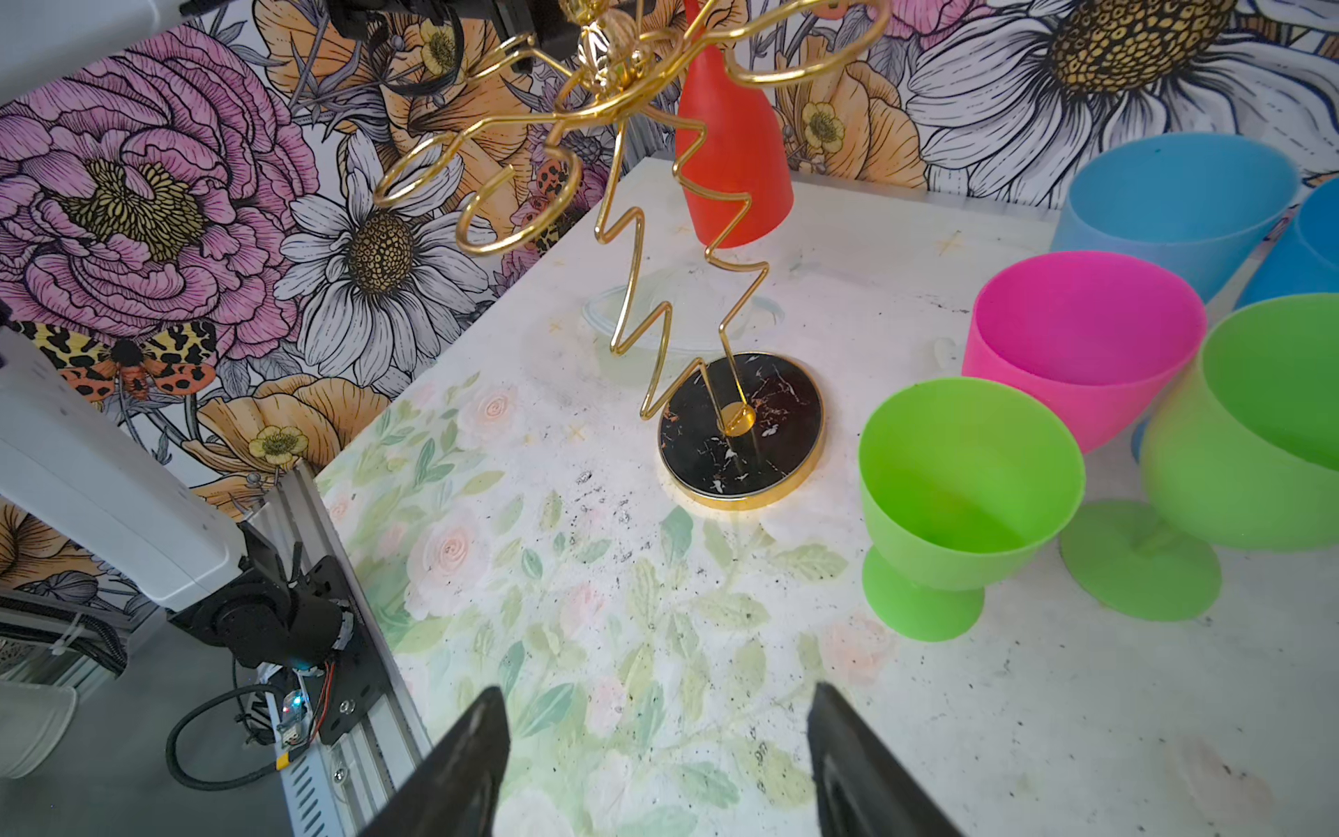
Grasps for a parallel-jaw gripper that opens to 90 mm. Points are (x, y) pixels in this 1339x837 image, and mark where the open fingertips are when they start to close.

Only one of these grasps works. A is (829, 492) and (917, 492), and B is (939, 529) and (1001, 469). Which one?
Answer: A

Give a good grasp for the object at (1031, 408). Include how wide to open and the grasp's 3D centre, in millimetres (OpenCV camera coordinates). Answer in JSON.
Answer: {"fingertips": [[843, 474], [1041, 587]], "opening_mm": 90, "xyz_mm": [129, 36, 221]}

